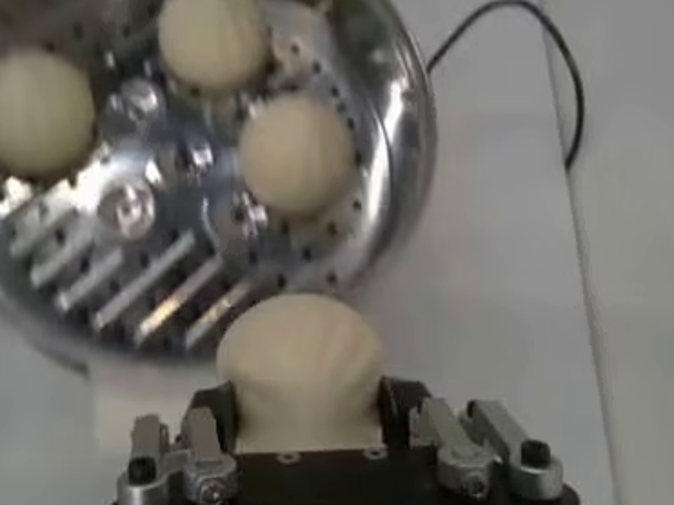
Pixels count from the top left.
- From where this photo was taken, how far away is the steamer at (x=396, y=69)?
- 14.6 inches.
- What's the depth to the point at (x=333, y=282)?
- 15.1 inches.
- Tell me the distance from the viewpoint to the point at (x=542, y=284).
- 23.5 inches.
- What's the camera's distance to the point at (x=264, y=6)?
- 16.6 inches.
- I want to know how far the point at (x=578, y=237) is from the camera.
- 24.3 inches.
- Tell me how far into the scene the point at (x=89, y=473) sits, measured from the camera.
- 17.8 inches.
